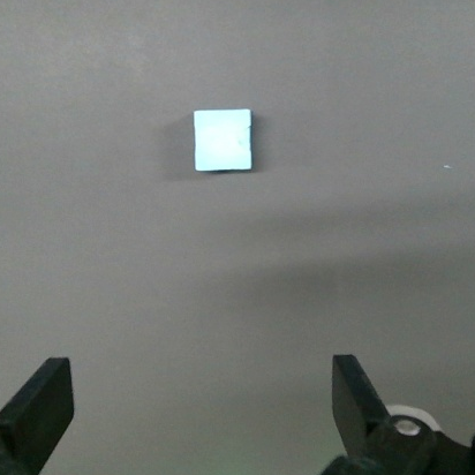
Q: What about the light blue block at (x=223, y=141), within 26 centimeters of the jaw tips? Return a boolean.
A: false
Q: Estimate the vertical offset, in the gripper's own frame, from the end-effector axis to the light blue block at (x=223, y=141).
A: up by 11.4 centimeters
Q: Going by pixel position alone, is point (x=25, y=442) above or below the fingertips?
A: below
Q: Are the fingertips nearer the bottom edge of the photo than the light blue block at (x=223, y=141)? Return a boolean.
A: true
